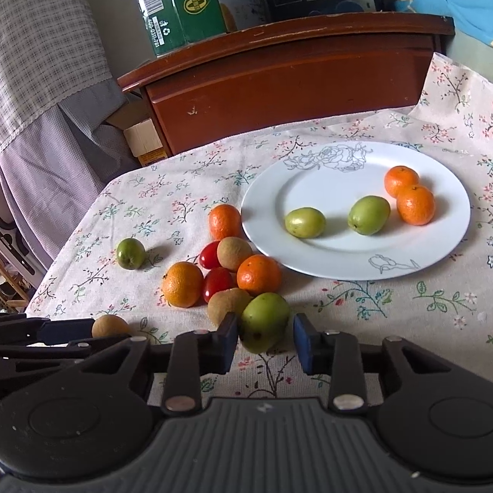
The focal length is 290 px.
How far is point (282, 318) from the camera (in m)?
0.14
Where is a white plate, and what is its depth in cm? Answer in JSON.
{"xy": [329, 259], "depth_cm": 19.3}
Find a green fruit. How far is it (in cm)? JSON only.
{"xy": [264, 321], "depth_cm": 14.0}
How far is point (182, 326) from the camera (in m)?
0.20
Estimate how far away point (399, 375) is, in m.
0.07
